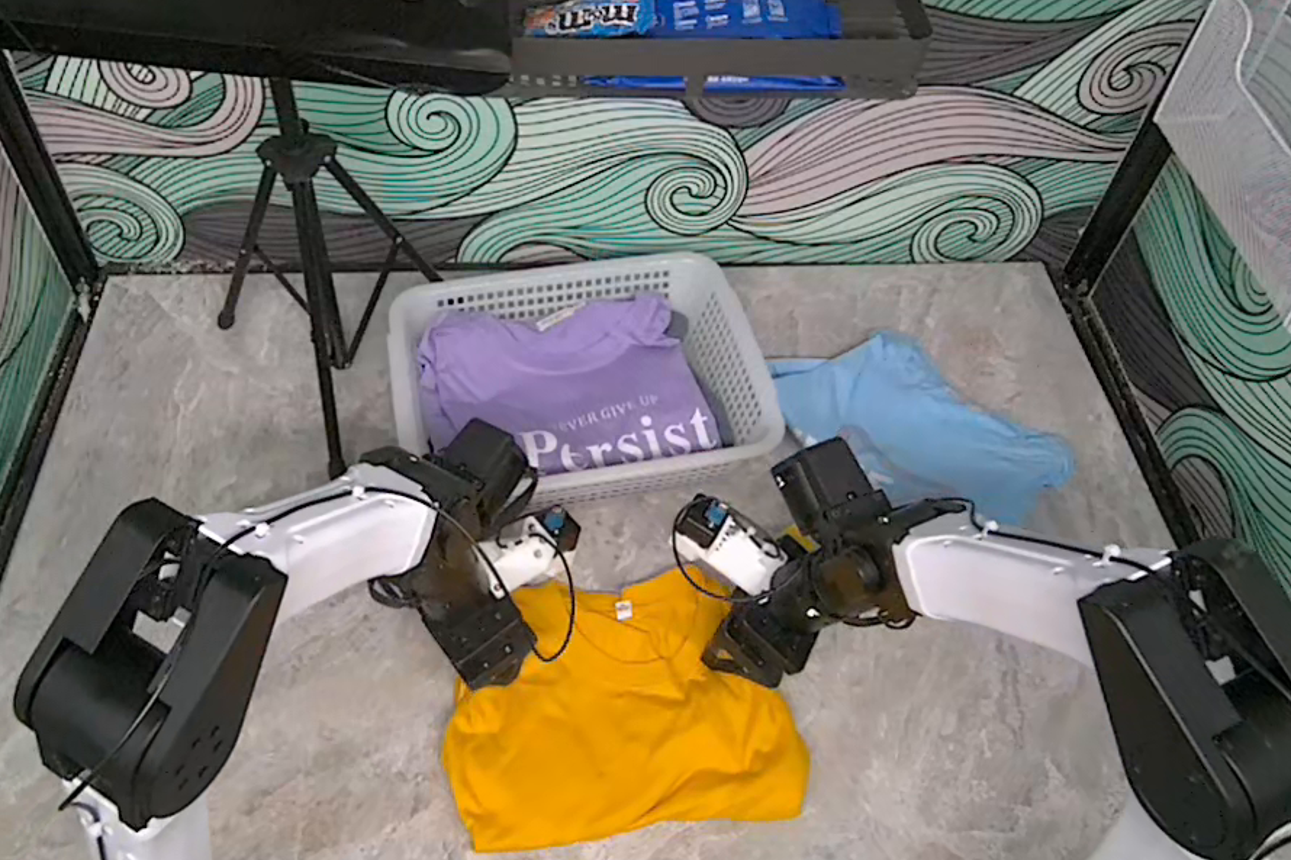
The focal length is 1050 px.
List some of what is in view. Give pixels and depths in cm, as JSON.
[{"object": "M&M's candy bag", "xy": [595, 13], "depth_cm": 93.1}, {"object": "blue snack packet", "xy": [698, 12], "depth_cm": 94.5}]
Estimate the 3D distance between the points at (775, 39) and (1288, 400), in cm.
56.9
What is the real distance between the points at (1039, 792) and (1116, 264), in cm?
65.2
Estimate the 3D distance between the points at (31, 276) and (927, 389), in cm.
98.0
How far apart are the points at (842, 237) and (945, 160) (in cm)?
14.4
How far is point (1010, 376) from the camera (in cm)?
114.5
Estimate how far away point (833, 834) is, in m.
0.839
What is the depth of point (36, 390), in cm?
117.6
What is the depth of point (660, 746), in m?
0.856
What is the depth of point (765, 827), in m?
0.836
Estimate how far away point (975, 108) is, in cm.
112.3
